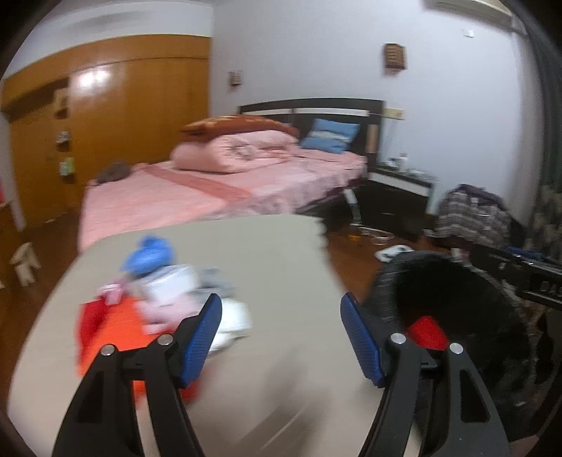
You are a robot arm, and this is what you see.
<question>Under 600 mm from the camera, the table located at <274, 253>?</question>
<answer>Yes.</answer>
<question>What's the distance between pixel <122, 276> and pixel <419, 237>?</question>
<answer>1644 mm.</answer>
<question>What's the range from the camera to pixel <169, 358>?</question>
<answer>64 mm.</answer>
